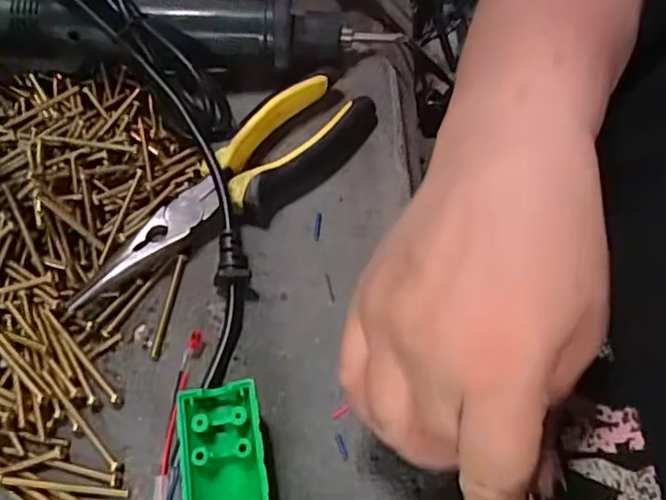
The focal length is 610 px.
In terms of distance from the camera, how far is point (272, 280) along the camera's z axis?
315mm

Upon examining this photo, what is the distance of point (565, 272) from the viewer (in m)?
0.181

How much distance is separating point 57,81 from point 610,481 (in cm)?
35.5

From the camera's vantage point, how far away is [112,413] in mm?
281

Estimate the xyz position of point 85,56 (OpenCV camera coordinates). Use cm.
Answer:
(-14.7, -11.5, 36.3)

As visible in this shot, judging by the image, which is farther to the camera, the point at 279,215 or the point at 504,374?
the point at 279,215

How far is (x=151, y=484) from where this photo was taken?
10.58 inches

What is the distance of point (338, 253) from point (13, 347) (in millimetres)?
163

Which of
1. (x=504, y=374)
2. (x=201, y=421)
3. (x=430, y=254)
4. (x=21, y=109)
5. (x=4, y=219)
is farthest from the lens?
(x=21, y=109)

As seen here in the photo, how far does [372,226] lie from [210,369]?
0.373 feet

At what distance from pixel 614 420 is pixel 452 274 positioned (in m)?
0.096

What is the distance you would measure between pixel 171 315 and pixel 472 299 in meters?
0.172

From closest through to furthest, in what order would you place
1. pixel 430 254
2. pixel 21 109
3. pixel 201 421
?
pixel 430 254, pixel 201 421, pixel 21 109

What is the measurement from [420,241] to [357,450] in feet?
0.382

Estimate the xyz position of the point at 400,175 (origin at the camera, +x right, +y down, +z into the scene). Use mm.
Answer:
(38, -42, 345)

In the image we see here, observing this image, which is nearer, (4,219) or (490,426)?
(490,426)

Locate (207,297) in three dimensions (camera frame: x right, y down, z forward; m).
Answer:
(-0.063, 0.024, 0.305)

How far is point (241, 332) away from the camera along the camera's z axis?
29.4 centimetres

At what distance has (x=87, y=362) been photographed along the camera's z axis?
28.5 cm

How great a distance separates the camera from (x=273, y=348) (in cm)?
29.4

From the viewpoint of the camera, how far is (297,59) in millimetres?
368

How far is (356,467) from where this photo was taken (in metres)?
0.271

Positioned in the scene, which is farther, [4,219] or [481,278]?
[4,219]
